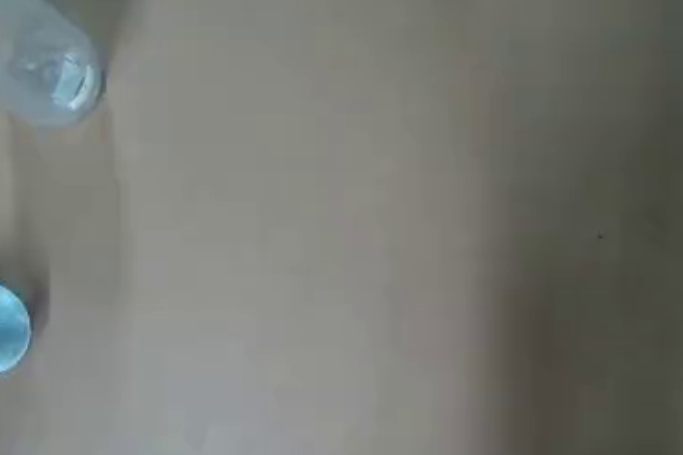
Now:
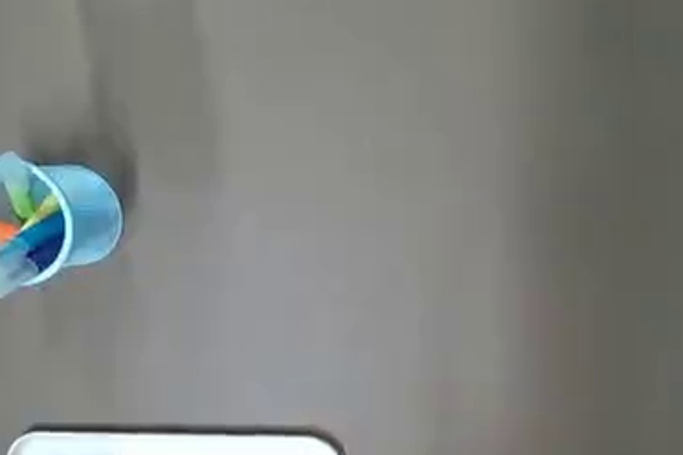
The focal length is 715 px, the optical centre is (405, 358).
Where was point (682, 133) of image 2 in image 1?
[542, 278]
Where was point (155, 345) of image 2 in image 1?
[50, 454]
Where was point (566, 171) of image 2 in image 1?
[442, 307]
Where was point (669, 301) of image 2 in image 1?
[536, 426]
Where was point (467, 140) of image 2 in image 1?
[353, 277]
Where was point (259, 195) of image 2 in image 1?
[162, 317]
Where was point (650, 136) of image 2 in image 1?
[515, 280]
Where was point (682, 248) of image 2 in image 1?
[546, 379]
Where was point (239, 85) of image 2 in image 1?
[150, 220]
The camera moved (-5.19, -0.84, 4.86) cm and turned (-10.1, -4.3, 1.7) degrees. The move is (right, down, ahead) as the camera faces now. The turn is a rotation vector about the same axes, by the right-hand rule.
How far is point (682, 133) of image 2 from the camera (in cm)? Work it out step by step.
Match in image 1: (542, 278)
Lens distortion: small
Without the rotation = (542, 278) rotated by (10.1, 4.3, -1.7) degrees = (600, 139)
Disparity in x = 600 - 682 = -82 px
Pixels from centre = 600 - 405 = 195 px
Depth = (focal length * move right - pixels from centre * move ahead) / disparity = (715 * (-5.19) - 195 * 4.86) / (-82) = (-3710.85 - 947.7) / (-82) = -4658.55 / (-82) = 56.8 cm
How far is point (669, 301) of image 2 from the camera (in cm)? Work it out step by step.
Match in image 1: (536, 426)
Lens distortion: small
Without the rotation = (536, 426) rotated by (10.1, 4.3, -1.7) degrees = (592, 295)
Disparity in x = 592 - 669 = -77 px
Pixels from centre = 592 - 405 = 187 px
Depth = (focal length * move right - pixels from centre * move ahead) / disparity = (715 * (-5.19) - 187 * 4.86) / (-77) = (-3710.85 - 908.82) / (-77) = -4619.67 / (-77) = 60.0 cm
